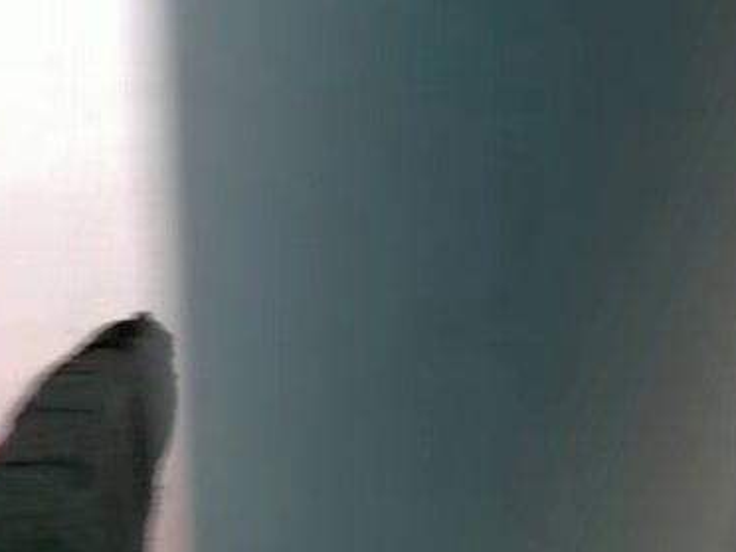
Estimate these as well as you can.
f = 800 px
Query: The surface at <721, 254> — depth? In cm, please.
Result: Measured from the camera, the surface at <721, 254> is 6.6 centimeters away.
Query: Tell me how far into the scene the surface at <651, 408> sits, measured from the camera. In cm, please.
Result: The z-distance from the camera to the surface at <651, 408> is 6.5 centimeters.
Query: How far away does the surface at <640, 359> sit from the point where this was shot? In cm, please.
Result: From the lens, the surface at <640, 359> is about 6.4 centimeters away.
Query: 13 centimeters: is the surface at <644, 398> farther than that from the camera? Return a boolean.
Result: False
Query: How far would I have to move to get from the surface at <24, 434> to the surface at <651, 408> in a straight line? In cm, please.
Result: The straight-line distance between the surface at <24, 434> and the surface at <651, 408> is 5.6 centimeters.
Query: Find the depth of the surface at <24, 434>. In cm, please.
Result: The surface at <24, 434> appears at a camera distance of 7.5 centimeters.
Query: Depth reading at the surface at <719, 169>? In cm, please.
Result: From the lens, the surface at <719, 169> is about 6.5 centimeters away.
